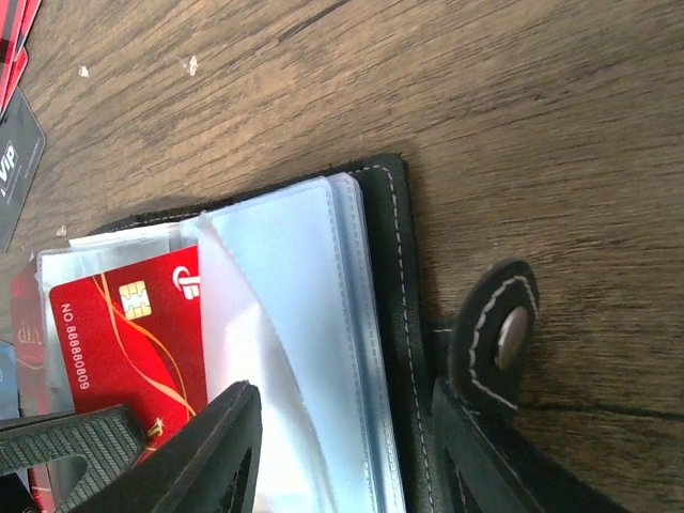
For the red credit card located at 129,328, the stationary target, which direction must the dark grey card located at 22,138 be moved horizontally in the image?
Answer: Right.
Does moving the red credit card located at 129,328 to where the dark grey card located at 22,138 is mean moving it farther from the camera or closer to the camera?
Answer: Farther.
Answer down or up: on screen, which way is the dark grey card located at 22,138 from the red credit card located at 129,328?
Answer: Up.
